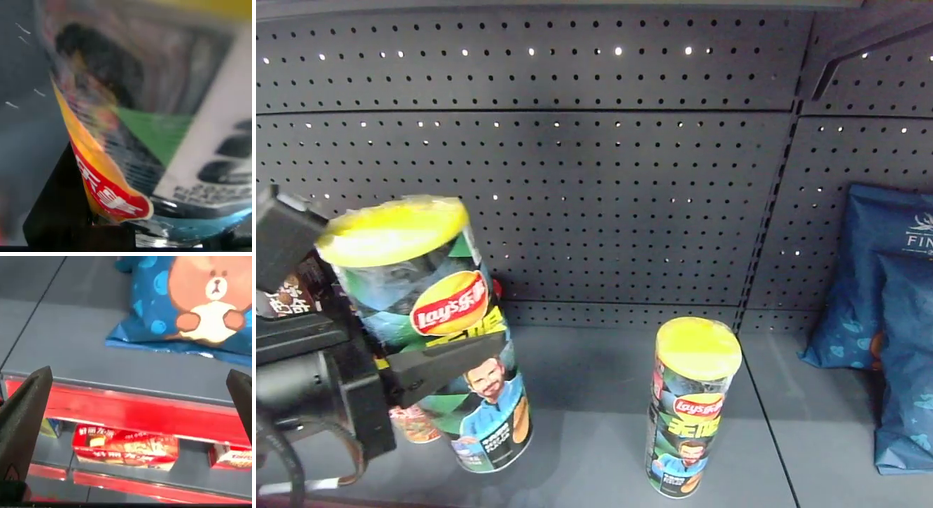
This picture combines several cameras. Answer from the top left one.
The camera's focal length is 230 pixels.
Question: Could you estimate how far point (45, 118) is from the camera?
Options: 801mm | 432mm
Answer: 432mm

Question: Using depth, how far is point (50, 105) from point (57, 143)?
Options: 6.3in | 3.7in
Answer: 3.7in

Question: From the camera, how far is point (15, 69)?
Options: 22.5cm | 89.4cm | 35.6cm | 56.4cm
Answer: 35.6cm

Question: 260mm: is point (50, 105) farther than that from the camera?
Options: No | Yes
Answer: Yes

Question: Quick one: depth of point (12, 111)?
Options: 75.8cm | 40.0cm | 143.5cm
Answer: 40.0cm

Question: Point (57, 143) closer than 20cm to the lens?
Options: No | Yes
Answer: No

